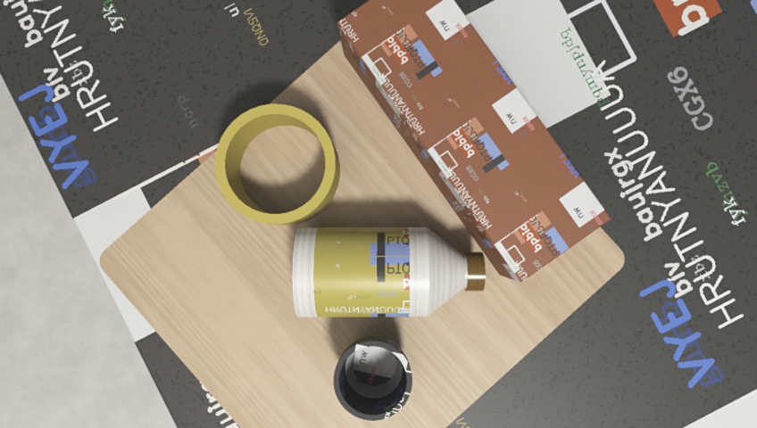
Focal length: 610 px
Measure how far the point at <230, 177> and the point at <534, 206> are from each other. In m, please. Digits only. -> 0.23
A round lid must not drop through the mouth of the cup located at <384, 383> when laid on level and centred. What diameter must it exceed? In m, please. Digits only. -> 0.05
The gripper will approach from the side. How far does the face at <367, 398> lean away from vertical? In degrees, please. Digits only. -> 8
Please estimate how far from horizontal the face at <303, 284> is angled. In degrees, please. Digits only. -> 12
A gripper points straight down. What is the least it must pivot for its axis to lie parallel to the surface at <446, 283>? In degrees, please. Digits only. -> 49
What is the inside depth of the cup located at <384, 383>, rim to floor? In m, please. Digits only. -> 0.06
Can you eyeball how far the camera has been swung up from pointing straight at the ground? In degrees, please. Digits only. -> 2
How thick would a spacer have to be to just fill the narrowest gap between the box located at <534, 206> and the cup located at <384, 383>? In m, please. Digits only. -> 0.10
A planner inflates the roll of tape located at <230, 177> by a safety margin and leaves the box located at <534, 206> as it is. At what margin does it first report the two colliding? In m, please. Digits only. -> 0.05
